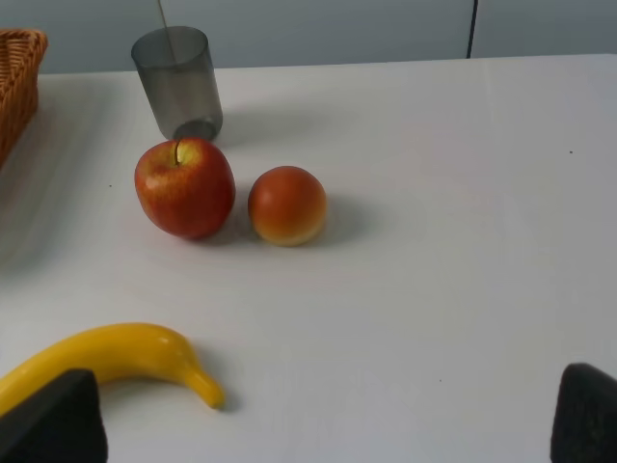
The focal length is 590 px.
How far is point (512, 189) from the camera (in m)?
0.511
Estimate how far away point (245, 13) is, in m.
0.723
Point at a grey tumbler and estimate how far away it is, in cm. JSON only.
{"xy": [178, 81], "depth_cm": 52.2}
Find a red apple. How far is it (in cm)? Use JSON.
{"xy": [185, 188], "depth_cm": 45.2}
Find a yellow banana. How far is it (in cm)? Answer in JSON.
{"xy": [117, 358], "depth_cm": 39.1}
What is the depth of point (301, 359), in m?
0.415
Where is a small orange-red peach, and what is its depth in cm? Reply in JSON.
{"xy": [287, 204], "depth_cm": 45.5}
